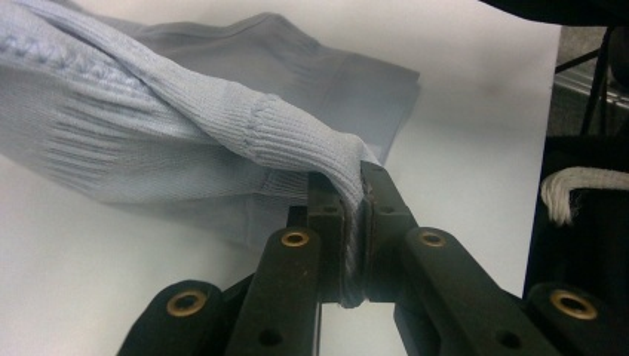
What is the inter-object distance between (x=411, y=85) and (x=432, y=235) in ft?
0.66

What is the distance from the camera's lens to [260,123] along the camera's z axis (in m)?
0.10

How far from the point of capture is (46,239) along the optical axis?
196mm

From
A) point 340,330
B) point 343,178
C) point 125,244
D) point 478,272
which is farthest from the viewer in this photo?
point 125,244

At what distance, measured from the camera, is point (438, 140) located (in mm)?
231

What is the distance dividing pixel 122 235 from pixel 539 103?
31.1 cm

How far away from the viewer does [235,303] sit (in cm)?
6.7

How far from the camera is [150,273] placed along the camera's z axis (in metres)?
0.19

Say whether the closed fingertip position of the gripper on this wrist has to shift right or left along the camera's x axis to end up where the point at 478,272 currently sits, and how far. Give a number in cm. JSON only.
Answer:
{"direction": "right", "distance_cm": 2.2}

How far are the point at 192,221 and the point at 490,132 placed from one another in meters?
0.22

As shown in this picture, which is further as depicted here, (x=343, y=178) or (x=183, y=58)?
(x=183, y=58)

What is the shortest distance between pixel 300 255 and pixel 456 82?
0.783ft

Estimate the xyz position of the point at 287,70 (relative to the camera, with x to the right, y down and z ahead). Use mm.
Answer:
(-21, -83, 248)

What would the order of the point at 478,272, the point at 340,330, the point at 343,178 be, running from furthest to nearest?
the point at 340,330, the point at 343,178, the point at 478,272

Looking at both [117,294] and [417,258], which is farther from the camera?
[117,294]

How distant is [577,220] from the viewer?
0.24 metres

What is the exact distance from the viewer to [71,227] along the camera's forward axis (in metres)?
0.20

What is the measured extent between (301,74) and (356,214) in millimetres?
180

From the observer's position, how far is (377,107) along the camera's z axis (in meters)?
0.24

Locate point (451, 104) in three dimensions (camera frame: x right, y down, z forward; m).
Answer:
(0.105, -0.056, 0.245)

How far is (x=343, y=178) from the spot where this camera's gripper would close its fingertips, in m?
0.02

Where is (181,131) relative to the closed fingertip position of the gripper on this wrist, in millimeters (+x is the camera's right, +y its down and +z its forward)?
(-59, -19, 8)

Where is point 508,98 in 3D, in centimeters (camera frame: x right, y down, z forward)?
(15.0, -6.2, 24.9)

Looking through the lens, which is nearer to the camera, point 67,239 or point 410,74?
point 67,239

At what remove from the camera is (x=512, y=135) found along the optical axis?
0.23 metres

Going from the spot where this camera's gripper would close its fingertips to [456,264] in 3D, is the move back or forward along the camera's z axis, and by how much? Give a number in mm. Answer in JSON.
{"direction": "back", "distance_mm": 47}

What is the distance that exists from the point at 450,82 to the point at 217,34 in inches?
7.58
